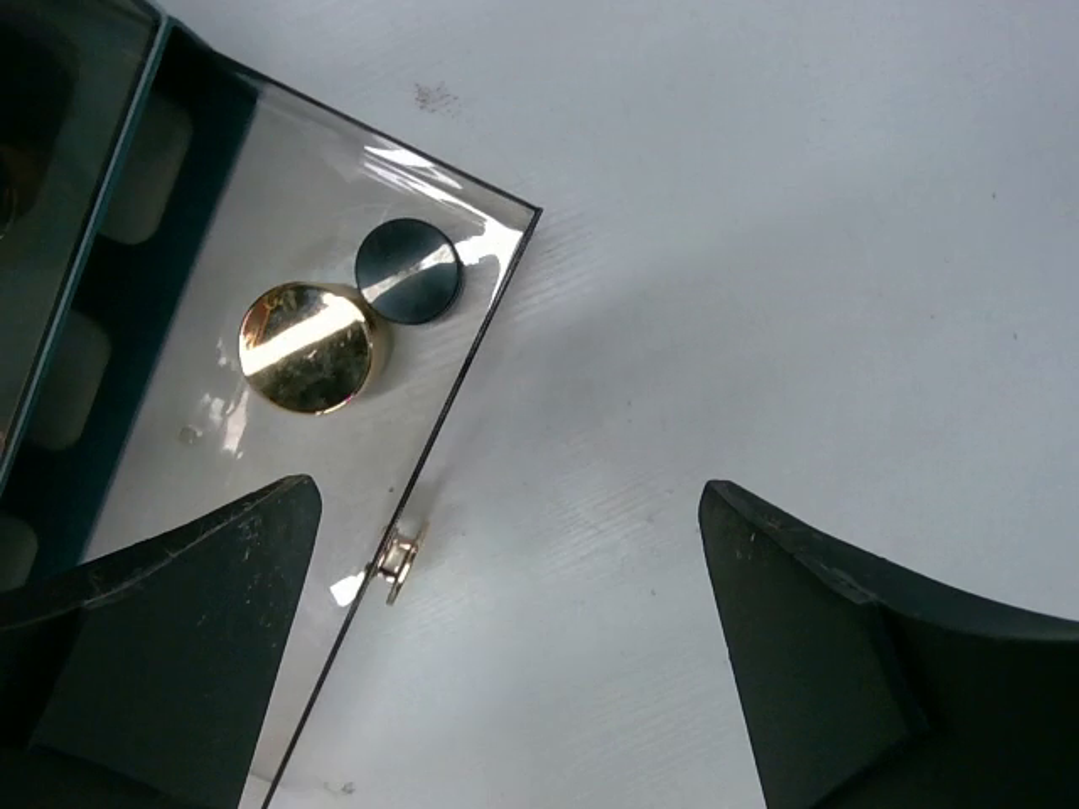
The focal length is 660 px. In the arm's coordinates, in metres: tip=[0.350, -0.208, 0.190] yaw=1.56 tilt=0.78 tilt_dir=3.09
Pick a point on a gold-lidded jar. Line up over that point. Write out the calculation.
Gold-lidded jar: pixel (312, 337)
Where the gripper would land: (508, 413)
Gap right in the picture ≈ -0.079 m
Gap up in the picture ≈ 0.036 m
Picture right, in the arm's axes = (cos(yaw), sin(yaw)) = (cos(1.56), sin(1.56)) = (0.011, 1.000)
Picture up, in the arm's axes = (-sin(yaw), cos(yaw)) = (-1.000, 0.011)
Move = gap right × picture right + gap up × picture up = -0.079 × (0.011, 1.000) + 0.036 × (-1.000, 0.011) = (-0.037, -0.079) m
Target = tip + move = (0.350, -0.208) + (-0.037, -0.079) = (0.313, -0.287) m
Length of the move = √((-0.037)² + (-0.079)²) = 0.087 m
Already lined up (within 0.02 m)? 0.087 ≥ 0.02, so no
